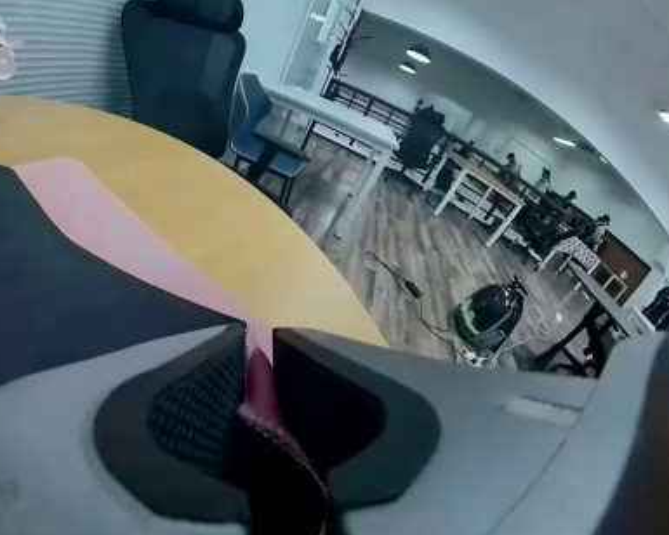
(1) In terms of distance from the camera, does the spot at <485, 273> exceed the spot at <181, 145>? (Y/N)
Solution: Y.
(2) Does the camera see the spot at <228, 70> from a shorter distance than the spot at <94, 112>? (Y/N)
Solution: N.
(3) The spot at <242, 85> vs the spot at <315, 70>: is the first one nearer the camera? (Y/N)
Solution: Y.
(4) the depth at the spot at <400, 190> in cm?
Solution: Approx. 366.2 cm.
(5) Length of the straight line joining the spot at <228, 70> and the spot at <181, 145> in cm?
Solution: Approx. 71.3 cm.
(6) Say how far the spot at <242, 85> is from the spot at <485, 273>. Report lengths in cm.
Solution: Approx. 297.0 cm.
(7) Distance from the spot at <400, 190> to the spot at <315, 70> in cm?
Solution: Approx. 197.4 cm.
